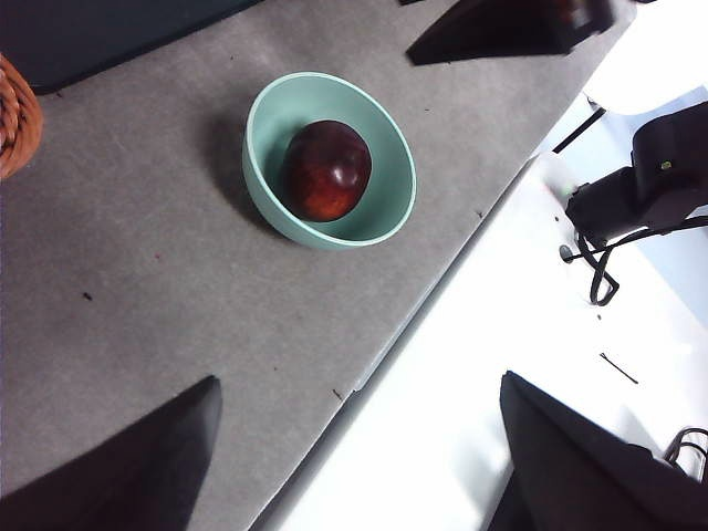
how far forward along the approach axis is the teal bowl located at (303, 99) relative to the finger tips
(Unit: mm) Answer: 257 millimetres.
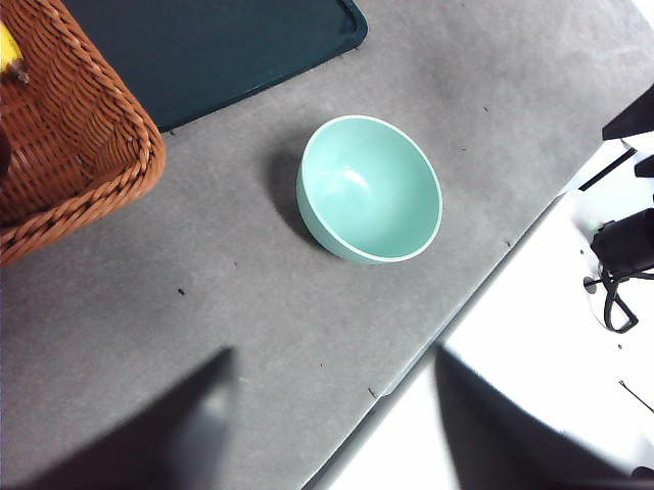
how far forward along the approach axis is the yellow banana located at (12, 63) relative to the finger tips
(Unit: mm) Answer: 186 millimetres.
